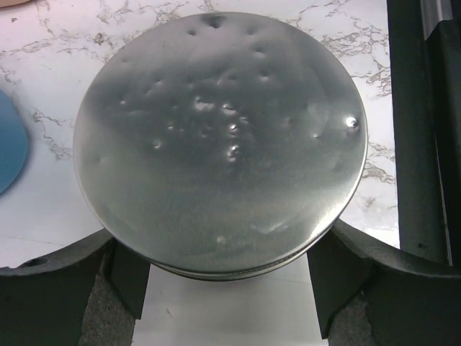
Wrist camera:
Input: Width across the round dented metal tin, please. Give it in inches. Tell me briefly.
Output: Maybe 3.1 inches.
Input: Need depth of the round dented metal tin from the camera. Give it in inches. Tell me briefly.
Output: It's 3.0 inches away.
